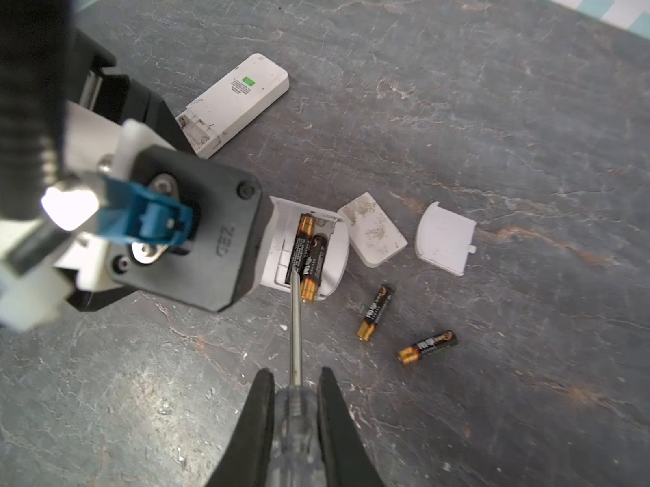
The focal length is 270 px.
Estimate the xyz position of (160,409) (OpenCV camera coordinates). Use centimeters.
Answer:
(-11.9, 11.1, 18.9)

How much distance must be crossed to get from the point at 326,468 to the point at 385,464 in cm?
16.0

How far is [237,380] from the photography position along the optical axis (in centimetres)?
19.8

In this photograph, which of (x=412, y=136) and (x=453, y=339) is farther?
(x=412, y=136)

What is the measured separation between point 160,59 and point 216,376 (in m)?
0.35

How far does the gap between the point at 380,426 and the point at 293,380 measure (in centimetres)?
13.4

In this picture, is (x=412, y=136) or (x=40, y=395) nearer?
(x=40, y=395)

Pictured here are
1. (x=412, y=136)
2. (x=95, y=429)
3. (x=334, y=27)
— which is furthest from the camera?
(x=334, y=27)

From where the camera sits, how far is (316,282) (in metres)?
0.17

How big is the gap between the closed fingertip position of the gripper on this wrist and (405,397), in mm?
136

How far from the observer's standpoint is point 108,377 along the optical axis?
0.19 metres

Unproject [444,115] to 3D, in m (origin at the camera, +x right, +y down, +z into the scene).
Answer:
(0.120, -0.124, 0.290)

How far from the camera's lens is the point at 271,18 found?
34.1 centimetres

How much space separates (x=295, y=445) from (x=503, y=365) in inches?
7.80

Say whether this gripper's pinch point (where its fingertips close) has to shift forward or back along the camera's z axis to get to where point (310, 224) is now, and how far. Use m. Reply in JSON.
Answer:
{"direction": "forward", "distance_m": 0.085}

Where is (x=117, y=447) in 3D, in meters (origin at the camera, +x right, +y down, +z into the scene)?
(-0.144, 0.132, 0.180)

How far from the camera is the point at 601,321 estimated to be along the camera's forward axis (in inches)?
8.91

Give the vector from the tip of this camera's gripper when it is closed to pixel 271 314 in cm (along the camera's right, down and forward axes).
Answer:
(-3.2, 0.5, 11.9)

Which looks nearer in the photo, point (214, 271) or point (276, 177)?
point (214, 271)

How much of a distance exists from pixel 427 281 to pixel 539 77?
0.844 feet

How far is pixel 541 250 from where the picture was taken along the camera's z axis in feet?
0.80

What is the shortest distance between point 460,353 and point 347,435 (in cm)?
18.2

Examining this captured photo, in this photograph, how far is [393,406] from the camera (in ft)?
0.65

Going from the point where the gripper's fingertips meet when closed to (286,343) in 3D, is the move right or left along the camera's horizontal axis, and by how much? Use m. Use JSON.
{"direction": "left", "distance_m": 0.019}

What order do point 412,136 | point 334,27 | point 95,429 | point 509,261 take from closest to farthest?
point 95,429, point 509,261, point 412,136, point 334,27

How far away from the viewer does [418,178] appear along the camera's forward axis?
0.864ft

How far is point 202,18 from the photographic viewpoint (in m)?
0.34
